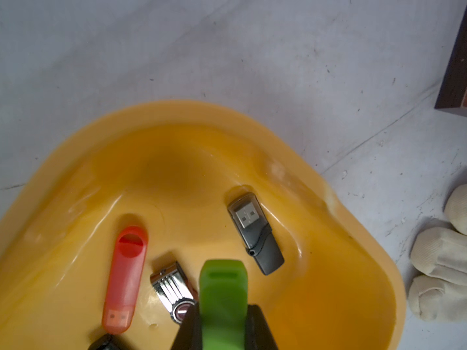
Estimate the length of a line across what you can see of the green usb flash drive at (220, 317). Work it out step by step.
Actual size ≈ 1.7 cm
Endpoints: (200, 317), (246, 317)
Size in the image = 246 − 200 = 46 px
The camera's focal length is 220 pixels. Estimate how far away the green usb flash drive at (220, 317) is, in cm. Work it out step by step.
Depth = focal length × actual size ÷ size in the image = 220 × 1.7 ÷ 46 = 8.1 cm
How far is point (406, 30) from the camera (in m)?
0.137
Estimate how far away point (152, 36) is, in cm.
10.9
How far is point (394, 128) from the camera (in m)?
0.152
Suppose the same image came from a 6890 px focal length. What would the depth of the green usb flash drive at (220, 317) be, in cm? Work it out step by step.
Depth = focal length × actual size ÷ size in the image = 6890 × 1.7 ÷ 46 = 254.6 cm
